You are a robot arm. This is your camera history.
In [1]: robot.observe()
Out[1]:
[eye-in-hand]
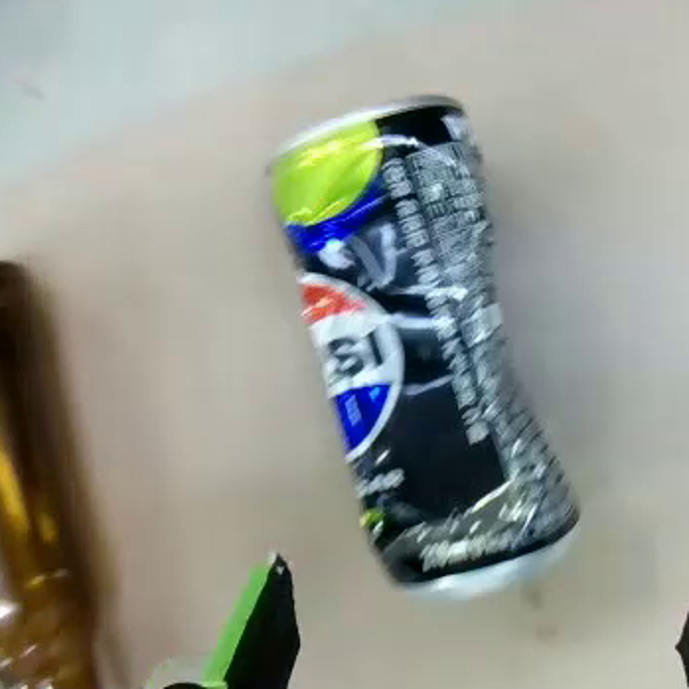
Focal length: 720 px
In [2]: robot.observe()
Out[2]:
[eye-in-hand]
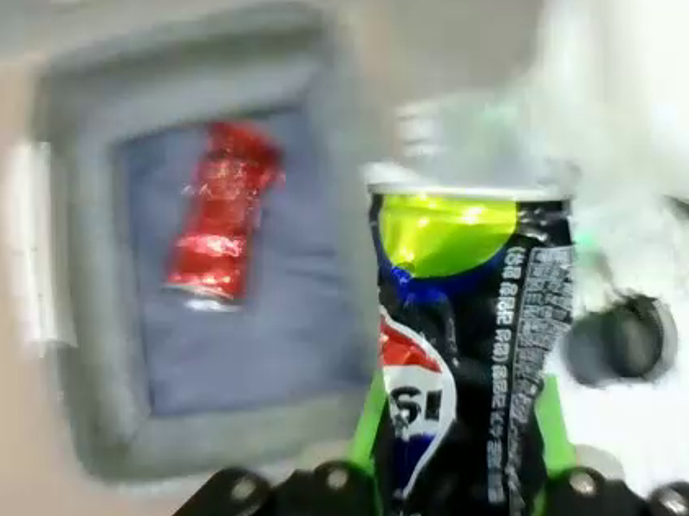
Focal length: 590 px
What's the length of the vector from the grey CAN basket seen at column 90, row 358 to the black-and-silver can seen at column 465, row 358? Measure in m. roughly 0.325 m
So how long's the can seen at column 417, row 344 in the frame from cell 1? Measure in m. My estimate is 0.109 m.
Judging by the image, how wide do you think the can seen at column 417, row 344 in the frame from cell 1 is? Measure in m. Maybe 0.042 m.
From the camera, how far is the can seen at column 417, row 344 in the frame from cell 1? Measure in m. Looks like 0.156 m.
